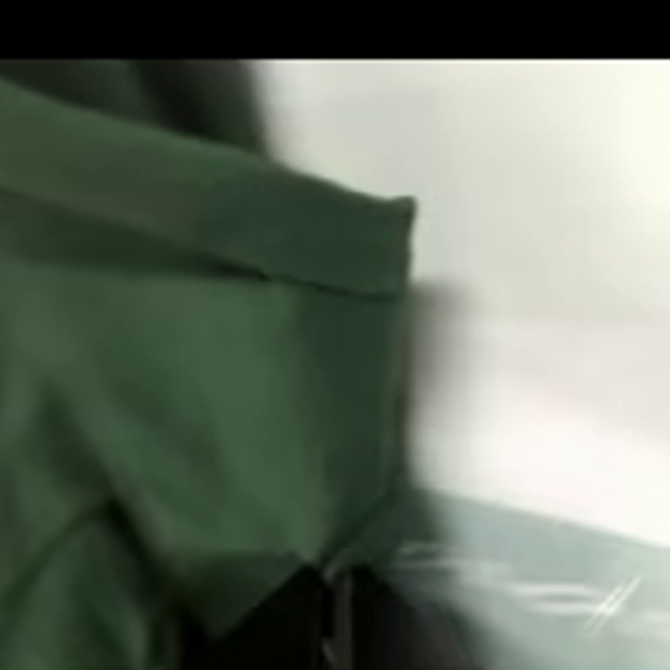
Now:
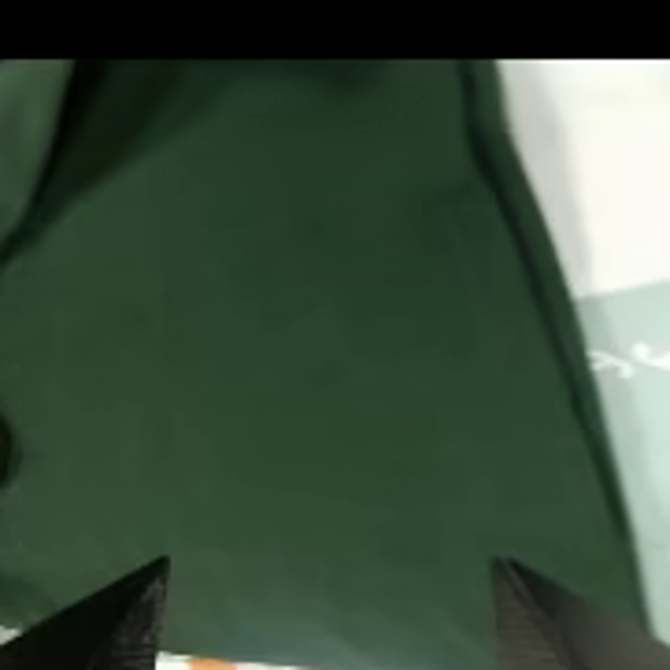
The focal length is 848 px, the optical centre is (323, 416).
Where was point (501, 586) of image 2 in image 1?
on the gripper
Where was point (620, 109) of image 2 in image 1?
out of view
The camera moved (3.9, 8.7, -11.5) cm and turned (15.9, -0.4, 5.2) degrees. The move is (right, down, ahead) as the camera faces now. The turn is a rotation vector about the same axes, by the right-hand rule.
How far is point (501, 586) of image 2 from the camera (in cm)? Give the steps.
Match in image 1: it moves with the camera, so can't triangulate
Estimated depth ≈ 18.7 cm
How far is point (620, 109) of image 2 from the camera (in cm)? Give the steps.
Match in image 1: out of view, so can't triangulate
Estimated depth ≈ 20.9 cm
